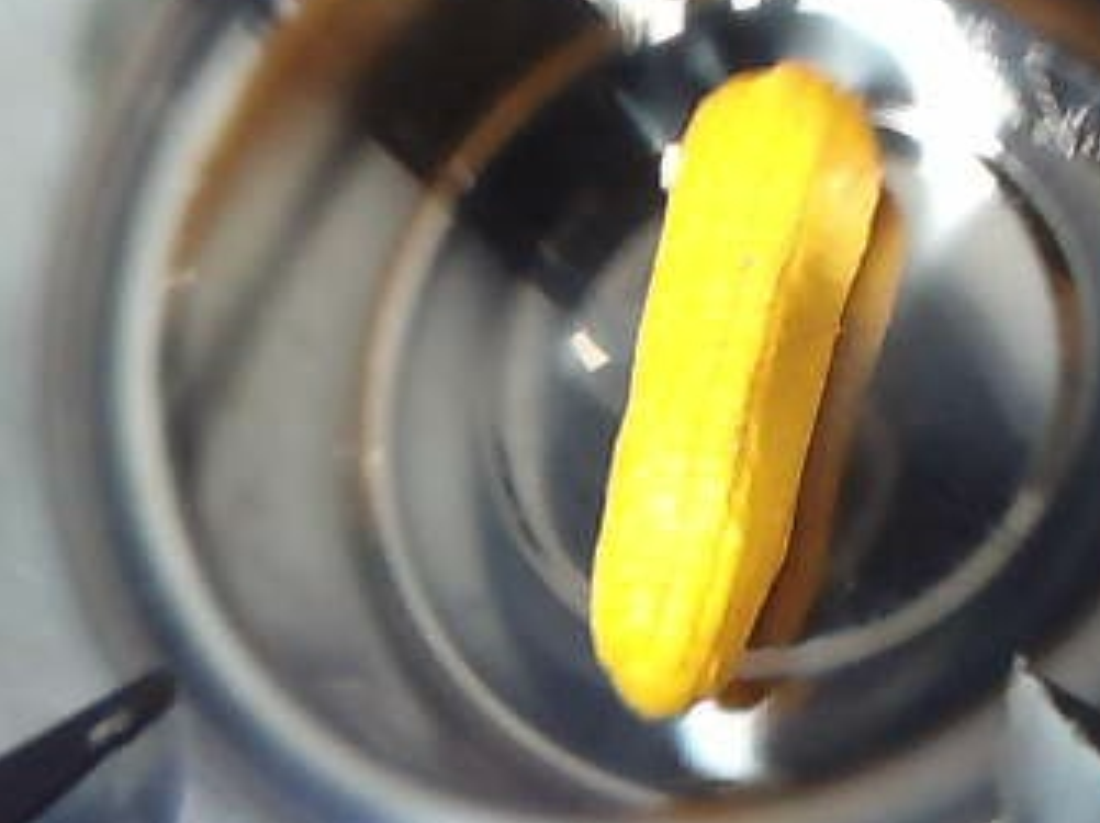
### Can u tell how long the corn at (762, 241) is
I'd put the corn at (762, 241) at 128 mm.

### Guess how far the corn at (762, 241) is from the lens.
It's 281 mm away.

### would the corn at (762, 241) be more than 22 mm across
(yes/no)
Yes.

